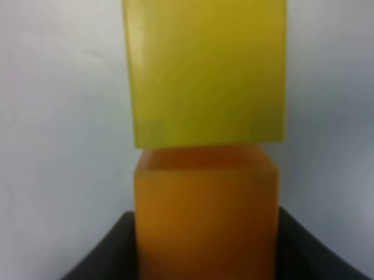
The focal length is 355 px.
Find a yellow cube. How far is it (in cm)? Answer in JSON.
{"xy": [206, 69], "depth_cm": 8.6}
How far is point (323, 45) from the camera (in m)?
0.127
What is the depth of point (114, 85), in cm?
12.8
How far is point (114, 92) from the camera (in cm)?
12.8
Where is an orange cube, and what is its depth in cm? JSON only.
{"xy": [206, 216], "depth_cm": 9.9}
